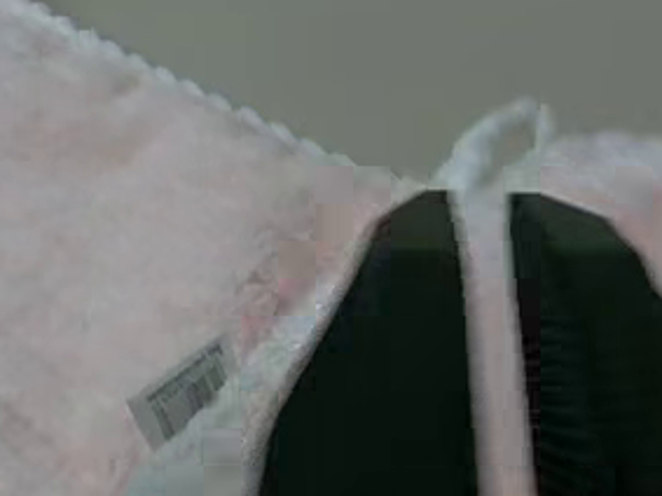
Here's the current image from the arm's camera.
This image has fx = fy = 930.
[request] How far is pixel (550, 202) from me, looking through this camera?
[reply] The depth is 94 mm.
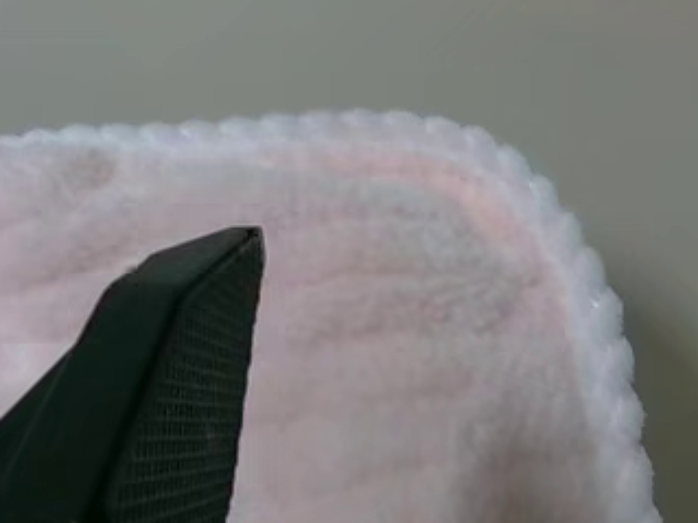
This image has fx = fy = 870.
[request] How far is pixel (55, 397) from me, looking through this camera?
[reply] The depth is 67 mm.
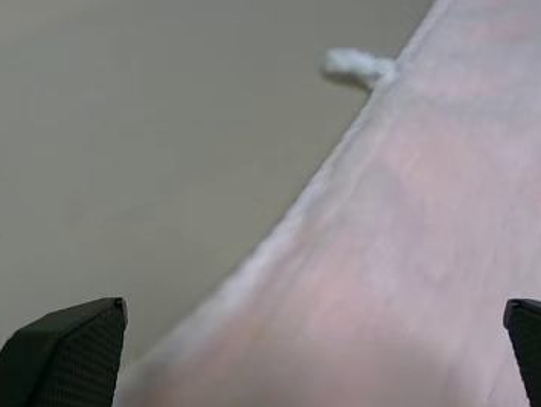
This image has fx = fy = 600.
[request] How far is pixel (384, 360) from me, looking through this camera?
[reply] The depth is 158 mm.
